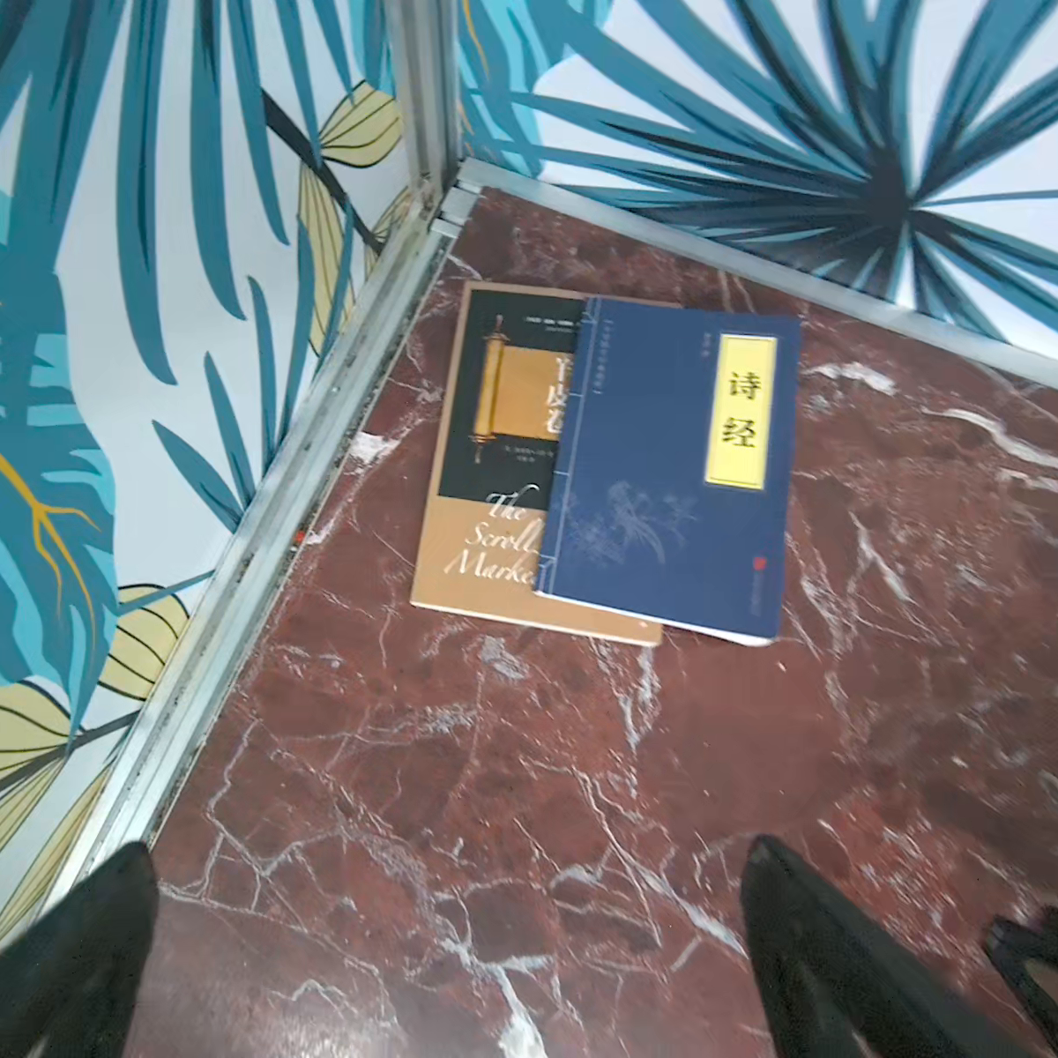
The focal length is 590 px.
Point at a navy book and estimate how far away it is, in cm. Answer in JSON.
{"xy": [664, 526], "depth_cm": 34.1}
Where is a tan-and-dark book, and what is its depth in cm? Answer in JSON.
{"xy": [517, 332], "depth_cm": 39.0}
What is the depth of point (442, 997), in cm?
31.2
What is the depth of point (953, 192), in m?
0.342
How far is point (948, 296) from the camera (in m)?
0.397
